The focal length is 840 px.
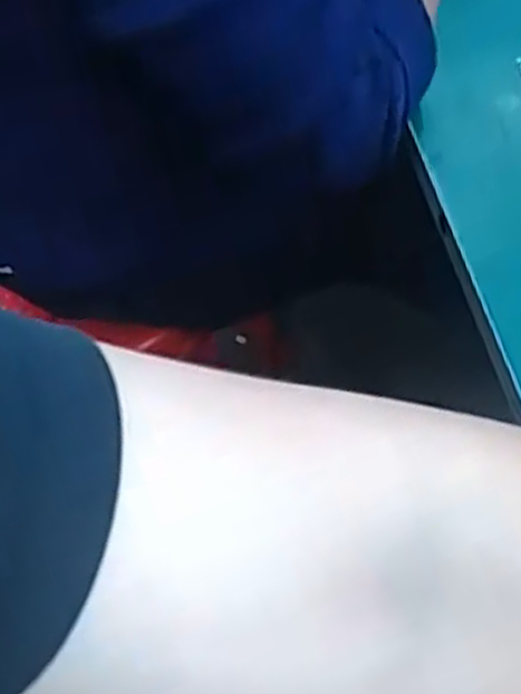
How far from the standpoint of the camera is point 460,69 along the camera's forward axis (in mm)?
532

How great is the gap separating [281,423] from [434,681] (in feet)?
0.252

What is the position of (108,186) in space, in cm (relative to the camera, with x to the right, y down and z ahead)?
(-12.4, -12.7, 75.9)

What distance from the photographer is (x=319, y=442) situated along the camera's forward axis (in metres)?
0.203

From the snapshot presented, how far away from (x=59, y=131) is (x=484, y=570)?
610 mm

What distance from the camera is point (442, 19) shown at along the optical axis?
52.1 centimetres

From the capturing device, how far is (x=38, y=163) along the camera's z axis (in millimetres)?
751

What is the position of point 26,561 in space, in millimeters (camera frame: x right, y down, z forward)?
(-46, 43, 164)

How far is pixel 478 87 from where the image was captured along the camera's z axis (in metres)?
0.539

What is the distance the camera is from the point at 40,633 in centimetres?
16.5

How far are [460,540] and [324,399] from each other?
1.91 inches

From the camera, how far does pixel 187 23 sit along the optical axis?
0.627 m

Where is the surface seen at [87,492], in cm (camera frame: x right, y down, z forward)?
(-3.5, 3.0, 17.0)

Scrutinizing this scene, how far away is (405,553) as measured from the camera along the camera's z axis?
7.63 inches

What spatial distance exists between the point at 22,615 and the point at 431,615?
0.094 metres

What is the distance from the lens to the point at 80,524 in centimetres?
16.7
